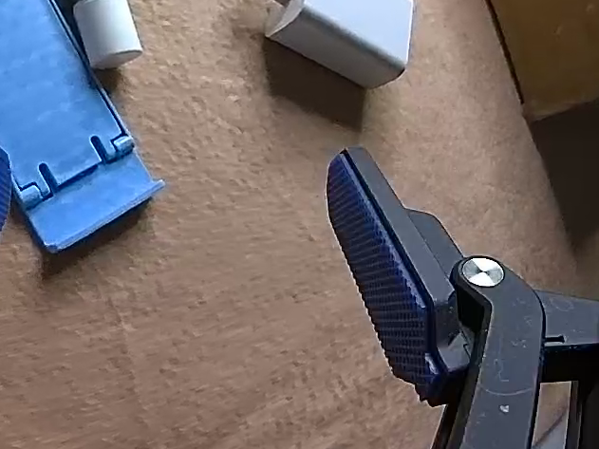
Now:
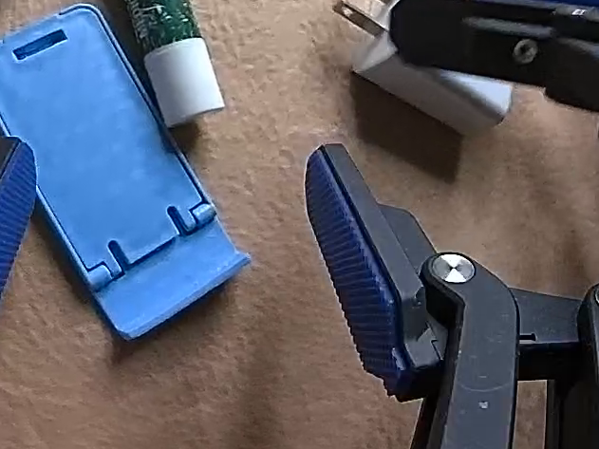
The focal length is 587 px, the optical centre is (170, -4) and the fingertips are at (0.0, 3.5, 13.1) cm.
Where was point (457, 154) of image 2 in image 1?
[361, 108]
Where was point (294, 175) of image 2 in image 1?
[205, 119]
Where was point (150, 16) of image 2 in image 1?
out of view
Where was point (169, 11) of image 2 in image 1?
out of view
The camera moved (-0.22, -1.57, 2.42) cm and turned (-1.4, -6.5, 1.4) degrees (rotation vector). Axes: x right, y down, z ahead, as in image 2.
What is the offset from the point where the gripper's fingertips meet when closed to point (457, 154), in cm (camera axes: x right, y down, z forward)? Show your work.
In image 1: (361, 108)
Lens distortion: too large to triangulate
Depth by eye ≈ 16.8 cm
Right of the camera ≈ 9.3 cm
Down from the camera ≈ 5.1 cm
Offset = (right, down, depth) - fingertips = (9.3, 5.1, 16.8) - (0.0, 3.5, 13.1) = (9.3, 1.6, 3.7) cm
Between the fingers? no
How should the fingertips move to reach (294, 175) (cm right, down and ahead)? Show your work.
In image 1: (205, 119)
Lens distortion: too large to triangulate
Depth by eye ≈ 15.1 cm
Right of the camera ≈ 3.4 cm
Down from the camera ≈ 4.8 cm
Offset = (right, down, depth) - fingertips = (3.4, 4.8, 15.1) - (0.0, 3.5, 13.1) = (3.4, 1.3, 2.0) cm
Between the fingers? no
